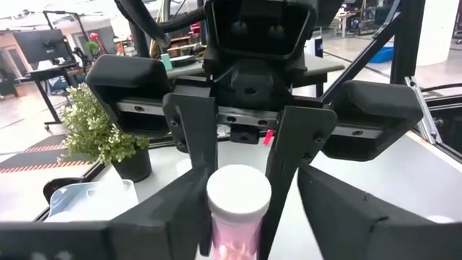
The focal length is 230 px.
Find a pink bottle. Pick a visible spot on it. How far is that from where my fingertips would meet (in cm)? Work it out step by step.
Where the fingertips would meet: at (254, 173), depth ≈ 11.0 cm
Pink bottle: at (237, 211), depth ≈ 8.4 cm
Ahead = object depth - fingertip depth = 8.4 - 11.0 = -2.6 cm
Right of the fingertips ≈ -0.9 cm
Down from the fingertips ≈ 0.9 cm
Straight-line distance = √(ahead² + right² + down²) = √((-2.6)² + (-0.9)² + 0.9²) = 2.9 cm
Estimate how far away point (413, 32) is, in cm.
46.5
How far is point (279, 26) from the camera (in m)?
0.112
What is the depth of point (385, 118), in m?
0.137
